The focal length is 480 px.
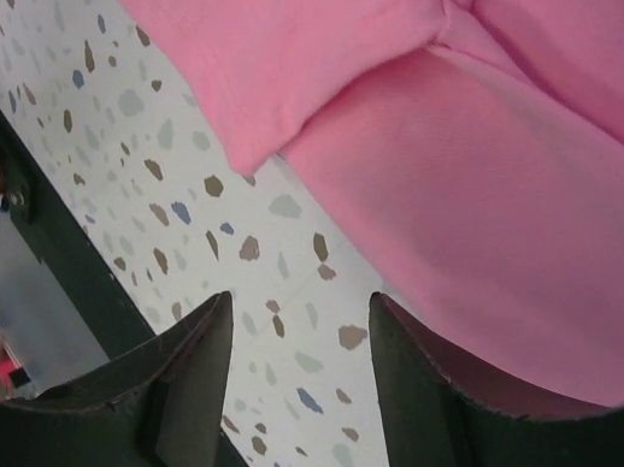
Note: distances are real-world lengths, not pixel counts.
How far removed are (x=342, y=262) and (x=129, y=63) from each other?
0.555ft

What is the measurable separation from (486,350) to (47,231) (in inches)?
16.63

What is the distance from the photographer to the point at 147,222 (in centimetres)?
32.0

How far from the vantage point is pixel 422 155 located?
16.6cm

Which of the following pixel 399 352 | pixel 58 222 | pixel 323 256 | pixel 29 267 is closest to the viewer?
pixel 399 352

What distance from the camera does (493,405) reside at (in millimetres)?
64

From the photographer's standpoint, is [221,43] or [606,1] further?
[221,43]

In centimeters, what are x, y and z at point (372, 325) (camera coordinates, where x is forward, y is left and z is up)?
(14.6, -1.9, -2.8)

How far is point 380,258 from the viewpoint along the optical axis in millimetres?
189

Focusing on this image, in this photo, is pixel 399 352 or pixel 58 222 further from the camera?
pixel 58 222

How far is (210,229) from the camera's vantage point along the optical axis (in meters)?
0.27

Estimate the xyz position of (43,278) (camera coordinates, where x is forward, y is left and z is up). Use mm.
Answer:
(511, 294, -50)

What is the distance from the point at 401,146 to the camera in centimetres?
16.9

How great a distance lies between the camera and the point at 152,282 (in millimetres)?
347

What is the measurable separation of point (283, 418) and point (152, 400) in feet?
0.79

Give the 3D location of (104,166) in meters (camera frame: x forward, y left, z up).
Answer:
(0.334, 0.147, 0.047)

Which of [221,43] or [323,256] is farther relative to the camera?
[323,256]

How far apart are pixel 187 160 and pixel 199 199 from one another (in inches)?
0.88

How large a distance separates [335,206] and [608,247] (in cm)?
9.4

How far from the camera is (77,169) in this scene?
366 millimetres

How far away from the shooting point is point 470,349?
7.14 inches

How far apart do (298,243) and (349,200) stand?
1.92 inches

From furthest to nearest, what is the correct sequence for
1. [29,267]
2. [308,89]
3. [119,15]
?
[29,267] → [119,15] → [308,89]
